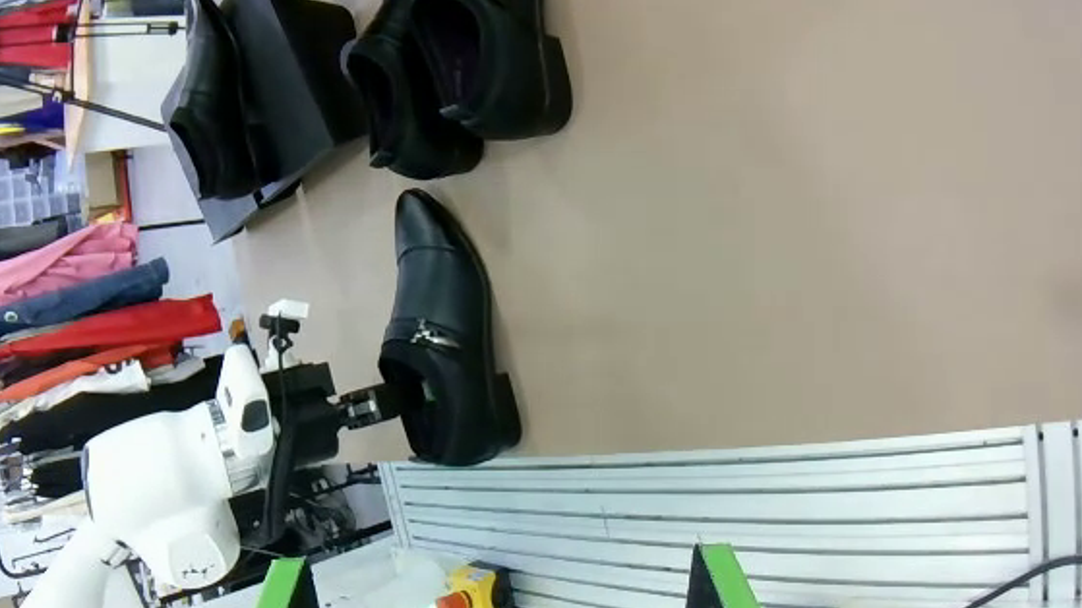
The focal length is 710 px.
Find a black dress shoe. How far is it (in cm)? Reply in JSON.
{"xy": [438, 357], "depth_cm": 62.4}
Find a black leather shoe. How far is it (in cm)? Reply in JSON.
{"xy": [202, 111], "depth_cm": 72.8}
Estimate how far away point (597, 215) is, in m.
0.54
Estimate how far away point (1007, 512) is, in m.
0.44
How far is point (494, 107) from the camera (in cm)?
48.7
